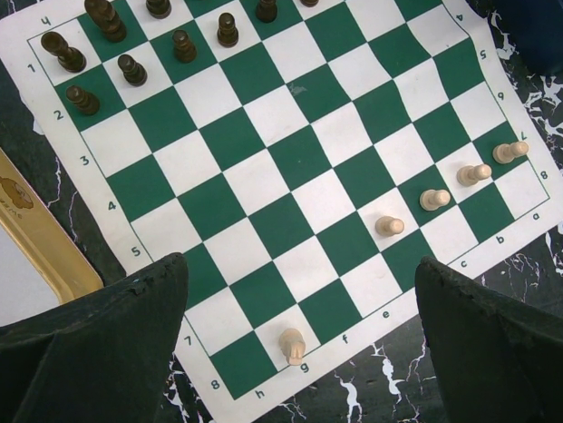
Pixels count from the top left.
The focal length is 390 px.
- Compute the depth of point (493, 404) in camera coordinates.
- ~8.4 cm
- Give the depth of point (408, 168) relative to the camera.
- ~30.1 cm
- If you measured from the camera, would point (162, 303) or point (228, 177) be closer?
- point (162, 303)
- How far into the scene is point (306, 305), counting from the camera?
- ~29.1 cm
- What is the depth value of point (134, 93)?
- ~29.0 cm
- How far away from the viewer does point (533, 193) sit?
- ~30.7 cm
- What's the 3D distance point (228, 177) to point (533, 193)?
- ~24.7 cm
